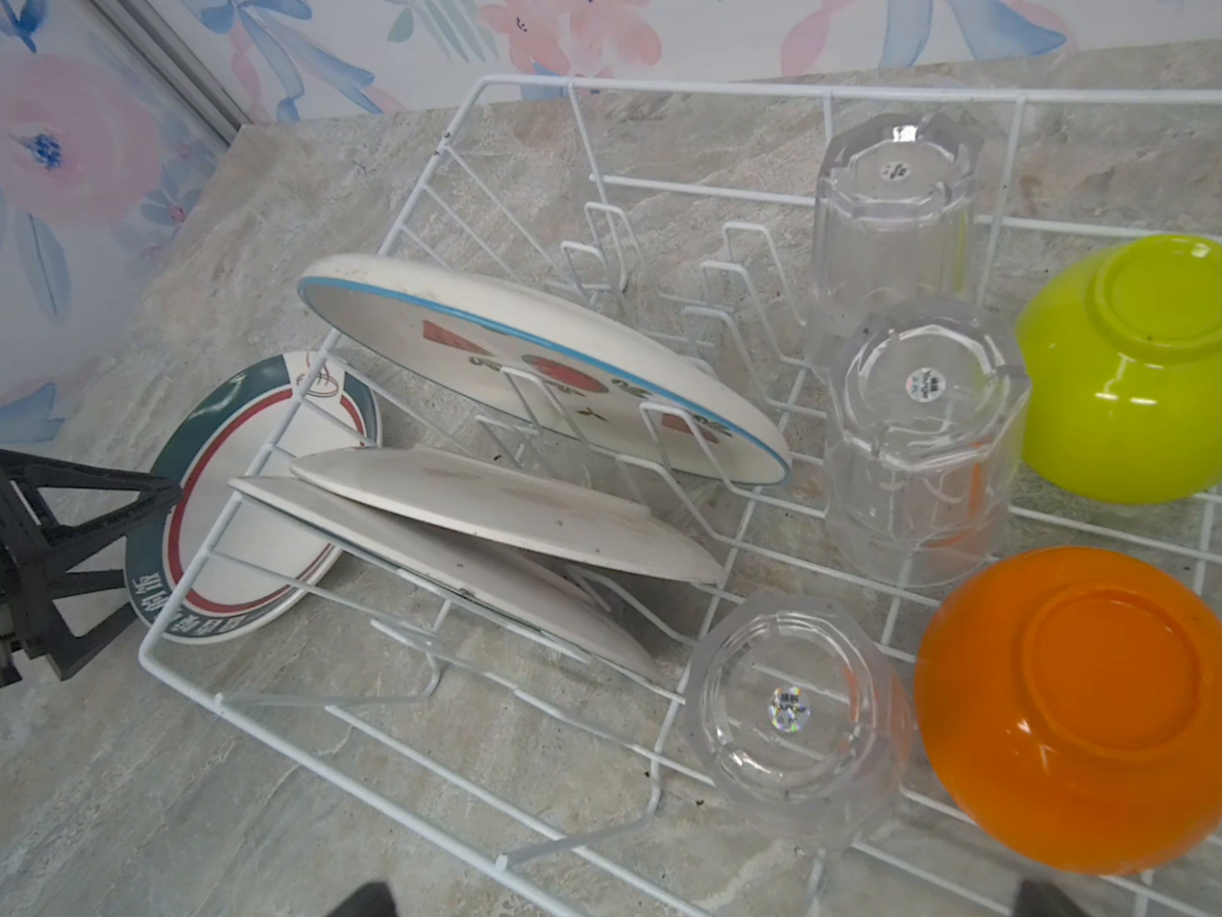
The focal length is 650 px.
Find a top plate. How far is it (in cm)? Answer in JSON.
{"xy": [462, 307], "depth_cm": 18.2}
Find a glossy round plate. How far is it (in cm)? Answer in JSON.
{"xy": [238, 600], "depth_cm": 41.4}
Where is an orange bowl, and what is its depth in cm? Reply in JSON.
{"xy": [1084, 691], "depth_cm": 20.8}
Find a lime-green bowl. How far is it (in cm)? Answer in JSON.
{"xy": [1148, 335], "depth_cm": 24.1}
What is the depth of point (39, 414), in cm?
58.2
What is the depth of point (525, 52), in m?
0.530
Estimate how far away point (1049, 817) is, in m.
0.212
